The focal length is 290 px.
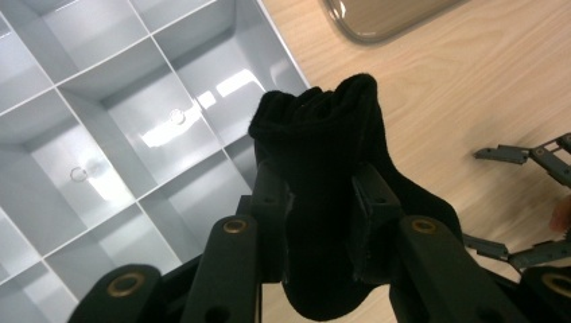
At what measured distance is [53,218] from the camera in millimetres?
195

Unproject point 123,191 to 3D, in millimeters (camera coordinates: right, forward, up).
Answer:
(-125, 225, -24)

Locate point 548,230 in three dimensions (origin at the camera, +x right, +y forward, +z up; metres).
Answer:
(0.284, 0.310, -0.075)

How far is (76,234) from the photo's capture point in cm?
20.5

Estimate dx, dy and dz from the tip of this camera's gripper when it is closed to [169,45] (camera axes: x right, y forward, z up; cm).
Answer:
(-8.9, 8.5, 8.6)

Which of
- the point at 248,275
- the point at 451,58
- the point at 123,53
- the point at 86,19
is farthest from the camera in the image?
the point at 451,58

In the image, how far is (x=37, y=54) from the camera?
165 millimetres

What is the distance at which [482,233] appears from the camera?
11.63 inches

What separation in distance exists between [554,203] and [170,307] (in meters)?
0.401

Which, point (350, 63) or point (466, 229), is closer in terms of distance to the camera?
point (350, 63)

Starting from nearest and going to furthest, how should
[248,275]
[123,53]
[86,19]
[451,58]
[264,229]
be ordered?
1. [248,275]
2. [264,229]
3. [123,53]
4. [86,19]
5. [451,58]

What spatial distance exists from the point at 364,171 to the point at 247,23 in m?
0.154

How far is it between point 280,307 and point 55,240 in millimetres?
179

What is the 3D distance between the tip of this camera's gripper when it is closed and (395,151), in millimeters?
182

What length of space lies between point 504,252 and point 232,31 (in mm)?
299

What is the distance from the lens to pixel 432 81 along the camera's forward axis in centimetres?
27.2

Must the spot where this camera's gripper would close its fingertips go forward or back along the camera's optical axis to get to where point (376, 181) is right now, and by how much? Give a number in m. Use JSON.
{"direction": "back", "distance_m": 0.026}

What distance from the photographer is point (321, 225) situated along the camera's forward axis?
94mm

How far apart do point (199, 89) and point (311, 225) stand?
0.176m

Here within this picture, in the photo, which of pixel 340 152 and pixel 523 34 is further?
pixel 523 34

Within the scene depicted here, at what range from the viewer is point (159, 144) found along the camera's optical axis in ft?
0.750

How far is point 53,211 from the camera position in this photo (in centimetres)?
19.8

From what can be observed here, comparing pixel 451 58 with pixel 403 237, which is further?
pixel 451 58

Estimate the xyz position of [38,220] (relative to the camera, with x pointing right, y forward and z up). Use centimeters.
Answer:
(-15.5, 18.2, -3.7)

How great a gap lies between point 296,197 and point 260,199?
17mm

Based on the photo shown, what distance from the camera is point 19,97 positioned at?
209 mm

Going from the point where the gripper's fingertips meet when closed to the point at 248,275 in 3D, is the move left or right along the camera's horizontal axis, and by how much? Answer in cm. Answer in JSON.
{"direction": "left", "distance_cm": 1.7}
